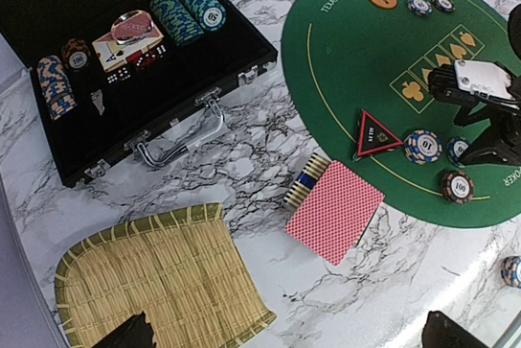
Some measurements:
**Splitting the image down the middle and listing items per half, on which half's list, right or left, does the dark red-edged triangle not appear?**
left

**If only the red-backed card deck can be moved, which way, left or right, should it go in the camera image to line up with the gripper?**
left

**If y counts upward from the bottom of the image, does max(y of the red-backed card deck, y of the dark red-edged triangle) equal the y of the red-backed card deck?**
no

**To hold on to the dark red-edged triangle with a single half-width crop, which side should I cut away, right or left?**
left

